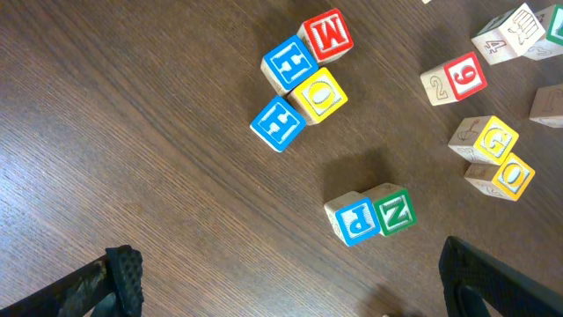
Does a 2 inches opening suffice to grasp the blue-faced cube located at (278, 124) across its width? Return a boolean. true
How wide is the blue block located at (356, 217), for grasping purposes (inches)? 1.1 inches
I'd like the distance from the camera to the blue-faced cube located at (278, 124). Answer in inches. 8.1 inches
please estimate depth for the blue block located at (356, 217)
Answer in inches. 8.5 inches
